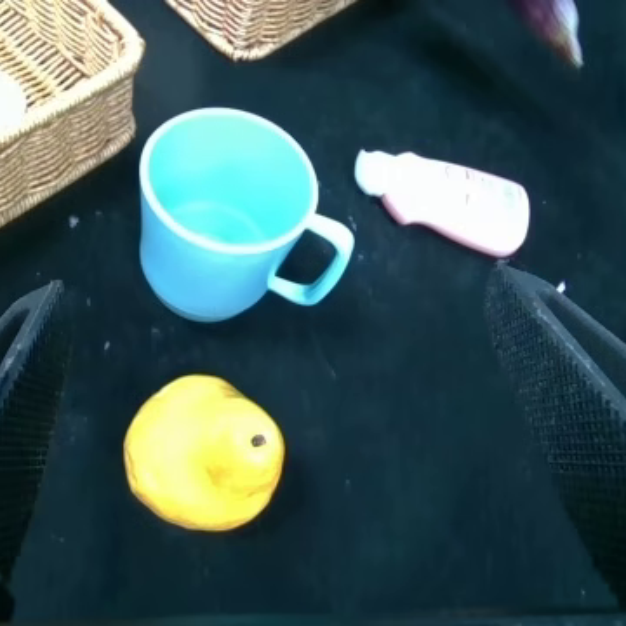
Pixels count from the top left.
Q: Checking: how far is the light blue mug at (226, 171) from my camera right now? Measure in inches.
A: 11.7 inches.
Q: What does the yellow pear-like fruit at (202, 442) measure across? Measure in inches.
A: 2.7 inches.
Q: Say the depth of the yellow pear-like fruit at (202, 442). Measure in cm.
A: 22.7 centimetres.
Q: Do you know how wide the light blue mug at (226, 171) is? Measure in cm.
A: 7.7 centimetres.
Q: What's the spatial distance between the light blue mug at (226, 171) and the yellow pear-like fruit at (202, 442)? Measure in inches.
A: 5.7 inches.
